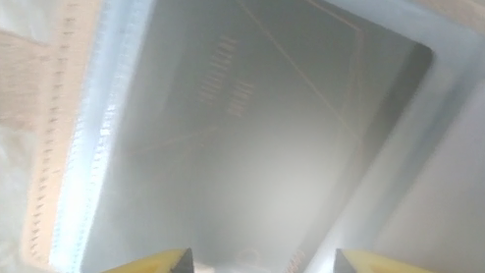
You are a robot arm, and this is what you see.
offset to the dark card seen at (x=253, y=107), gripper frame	Left 0.00 m, up 0.04 m and forward 0.02 m.
